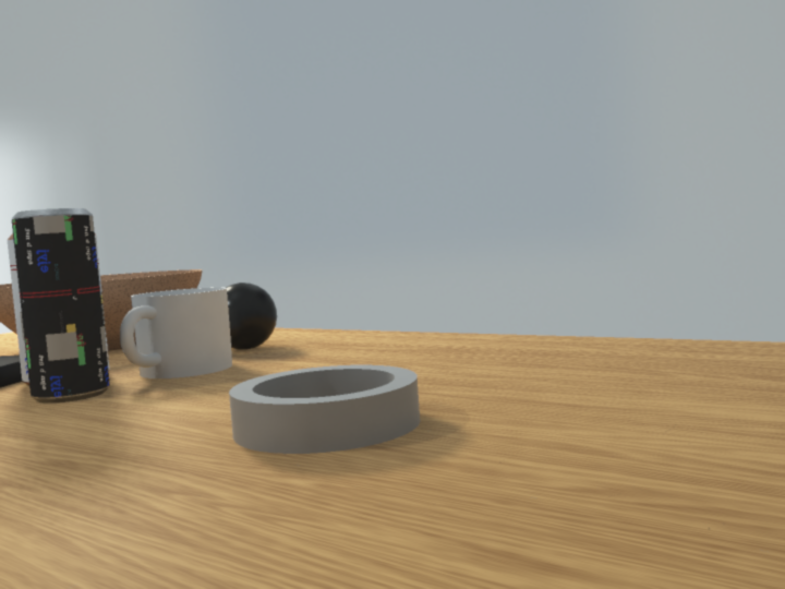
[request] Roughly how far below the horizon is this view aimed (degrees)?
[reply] 4°.
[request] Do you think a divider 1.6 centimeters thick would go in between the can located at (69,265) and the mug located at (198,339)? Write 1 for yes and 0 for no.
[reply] 0
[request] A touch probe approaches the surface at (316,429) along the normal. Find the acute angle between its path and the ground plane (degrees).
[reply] 0°.
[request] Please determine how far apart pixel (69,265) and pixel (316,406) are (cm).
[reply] 25.9 centimeters.
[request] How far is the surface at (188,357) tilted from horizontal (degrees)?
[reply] 89°.
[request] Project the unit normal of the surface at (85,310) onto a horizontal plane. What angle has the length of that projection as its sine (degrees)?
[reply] 90°.
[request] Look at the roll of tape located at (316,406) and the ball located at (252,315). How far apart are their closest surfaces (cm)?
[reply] 25.7 centimeters.
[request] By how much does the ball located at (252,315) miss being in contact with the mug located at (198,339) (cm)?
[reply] 3.2 centimeters.
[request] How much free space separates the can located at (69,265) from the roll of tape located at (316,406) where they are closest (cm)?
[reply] 16.7 centimeters.
